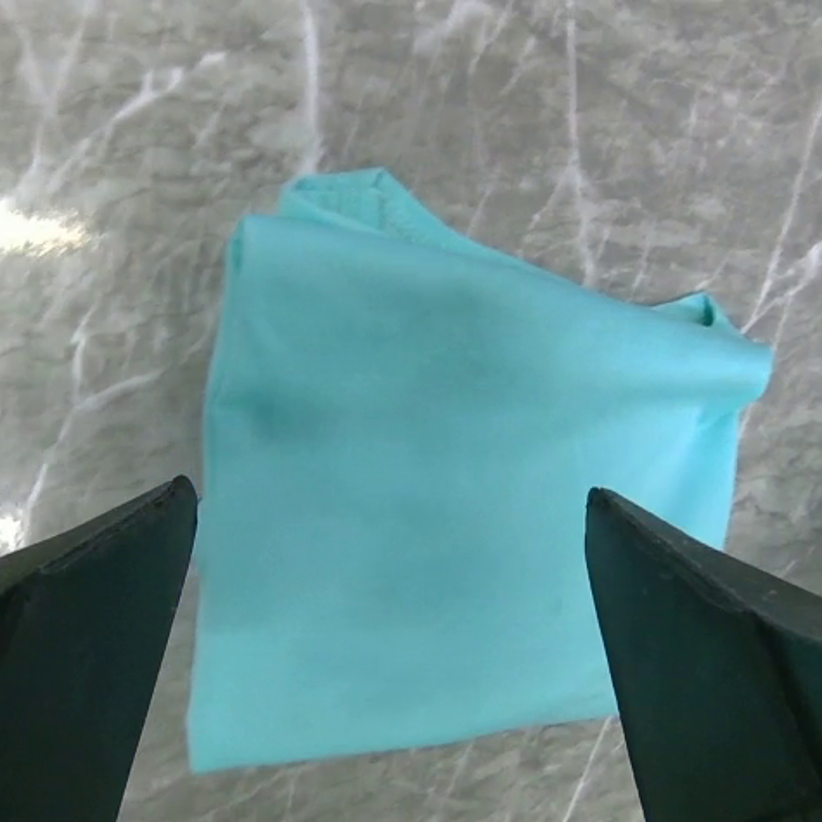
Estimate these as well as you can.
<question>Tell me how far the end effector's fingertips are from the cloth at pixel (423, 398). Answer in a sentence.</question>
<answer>The straight-line distance between the gripper tips and the cloth is 105 millimeters.</answer>
